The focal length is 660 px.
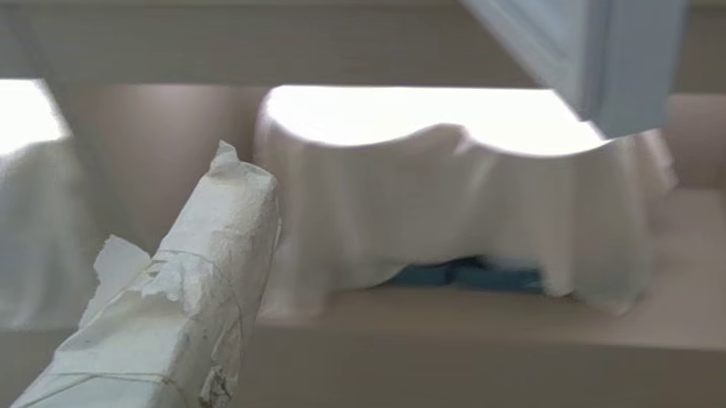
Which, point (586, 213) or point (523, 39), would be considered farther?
point (586, 213)

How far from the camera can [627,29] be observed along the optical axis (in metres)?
0.32

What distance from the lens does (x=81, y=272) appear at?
1055 millimetres

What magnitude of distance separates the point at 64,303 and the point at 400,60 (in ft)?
2.30

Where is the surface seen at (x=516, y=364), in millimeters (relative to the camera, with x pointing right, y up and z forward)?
(224, -234, 941)

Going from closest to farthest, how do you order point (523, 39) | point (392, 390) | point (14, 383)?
point (523, 39) < point (392, 390) < point (14, 383)

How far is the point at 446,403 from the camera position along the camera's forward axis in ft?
3.43

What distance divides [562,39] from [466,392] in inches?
29.60

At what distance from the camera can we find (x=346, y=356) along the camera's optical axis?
1.01 meters

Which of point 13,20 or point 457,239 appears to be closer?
point 13,20

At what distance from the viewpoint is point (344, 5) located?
64.0 centimetres

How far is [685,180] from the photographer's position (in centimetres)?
109.2

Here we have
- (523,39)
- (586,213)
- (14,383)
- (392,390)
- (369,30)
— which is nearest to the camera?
(523,39)

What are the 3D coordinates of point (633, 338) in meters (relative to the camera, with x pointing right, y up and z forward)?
(0.375, -0.186, 0.872)

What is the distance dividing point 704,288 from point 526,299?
0.27 meters

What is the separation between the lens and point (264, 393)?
1.13m

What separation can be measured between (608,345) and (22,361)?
0.96 m

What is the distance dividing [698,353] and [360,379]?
0.51 m

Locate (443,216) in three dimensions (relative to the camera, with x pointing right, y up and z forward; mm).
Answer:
(113, -17, 905)

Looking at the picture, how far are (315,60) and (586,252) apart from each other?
16.93 inches

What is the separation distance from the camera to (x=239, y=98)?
1.19m

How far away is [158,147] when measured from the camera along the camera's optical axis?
0.97 metres

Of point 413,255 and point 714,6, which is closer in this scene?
point 714,6
